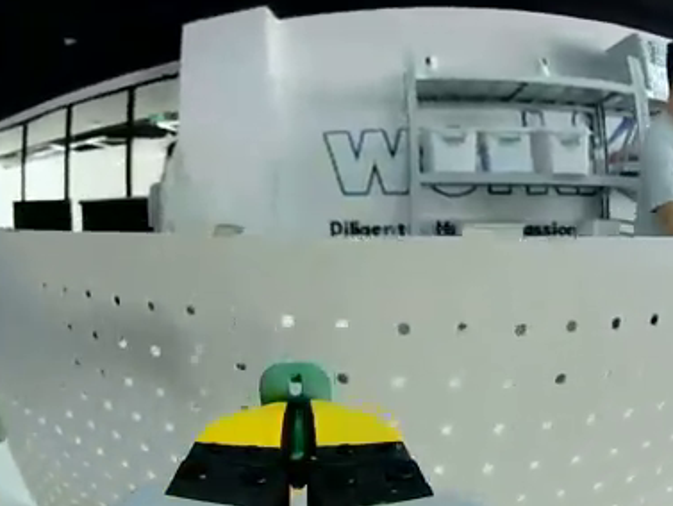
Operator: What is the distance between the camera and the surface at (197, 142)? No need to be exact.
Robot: 2.53 metres
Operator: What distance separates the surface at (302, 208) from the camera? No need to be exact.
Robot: 2.73 metres
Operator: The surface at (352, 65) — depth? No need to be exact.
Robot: 2.51 metres
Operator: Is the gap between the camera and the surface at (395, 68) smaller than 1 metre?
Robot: No
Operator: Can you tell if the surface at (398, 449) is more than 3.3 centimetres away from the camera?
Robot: Yes
